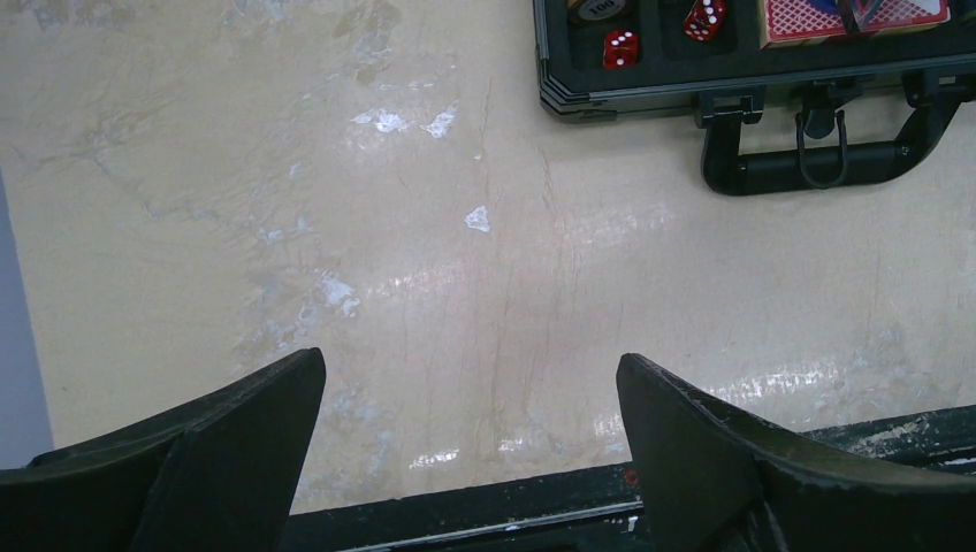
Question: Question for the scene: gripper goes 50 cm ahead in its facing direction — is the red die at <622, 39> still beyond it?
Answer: No.

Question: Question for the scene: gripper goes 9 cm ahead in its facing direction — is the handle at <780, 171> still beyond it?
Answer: Yes.

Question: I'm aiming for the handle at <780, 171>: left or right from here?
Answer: Right, as far as I can tell.

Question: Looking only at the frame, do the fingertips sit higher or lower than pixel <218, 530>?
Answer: In the frame, the fingertips appear higher than pixel <218, 530>.

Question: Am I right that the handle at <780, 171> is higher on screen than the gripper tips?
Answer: Yes.

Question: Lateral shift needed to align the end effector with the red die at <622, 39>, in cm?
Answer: For the red die at <622, 39>: 8 cm right.

